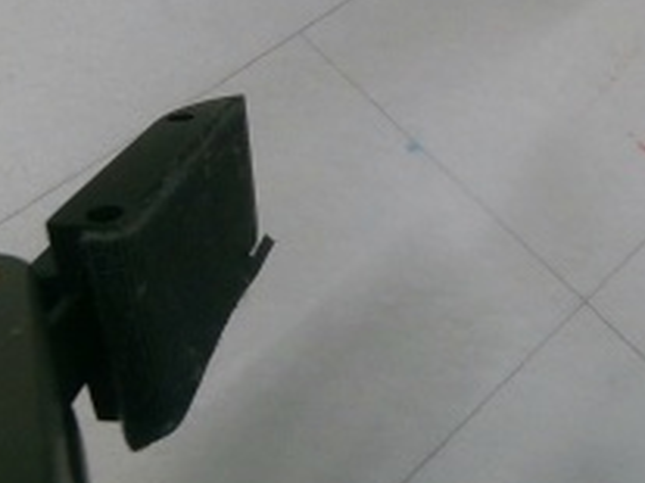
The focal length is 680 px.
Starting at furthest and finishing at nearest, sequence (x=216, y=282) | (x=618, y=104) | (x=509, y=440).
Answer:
(x=618, y=104) → (x=509, y=440) → (x=216, y=282)

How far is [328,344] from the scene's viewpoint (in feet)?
0.438

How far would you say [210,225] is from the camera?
3.63 inches

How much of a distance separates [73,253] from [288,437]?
63mm

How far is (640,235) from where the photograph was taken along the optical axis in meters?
0.136

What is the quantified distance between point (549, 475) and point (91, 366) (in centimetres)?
8.1

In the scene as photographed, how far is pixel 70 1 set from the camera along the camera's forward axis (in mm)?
176

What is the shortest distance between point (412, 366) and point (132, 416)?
6.1 centimetres

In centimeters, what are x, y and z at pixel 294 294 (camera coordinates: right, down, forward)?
(-0.5, 1.0, 13.9)

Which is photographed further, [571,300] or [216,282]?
[571,300]

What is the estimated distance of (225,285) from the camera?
3.93 inches

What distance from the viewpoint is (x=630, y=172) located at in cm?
14.3

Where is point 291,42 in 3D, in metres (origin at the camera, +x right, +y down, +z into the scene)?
(-0.007, -0.049, 0.165)

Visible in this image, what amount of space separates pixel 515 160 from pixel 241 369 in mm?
73

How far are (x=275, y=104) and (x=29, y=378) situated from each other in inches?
4.11

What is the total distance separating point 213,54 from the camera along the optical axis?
16.6 centimetres

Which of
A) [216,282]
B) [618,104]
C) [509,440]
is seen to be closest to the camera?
[216,282]

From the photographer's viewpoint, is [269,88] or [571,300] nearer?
[571,300]

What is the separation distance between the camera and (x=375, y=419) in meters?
0.127

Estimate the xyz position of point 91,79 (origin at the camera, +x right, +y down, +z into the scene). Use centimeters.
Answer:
(-5.2, -3.8, 16.5)

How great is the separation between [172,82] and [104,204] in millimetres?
90

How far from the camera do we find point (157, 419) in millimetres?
84

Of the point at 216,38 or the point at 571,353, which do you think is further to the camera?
the point at 216,38
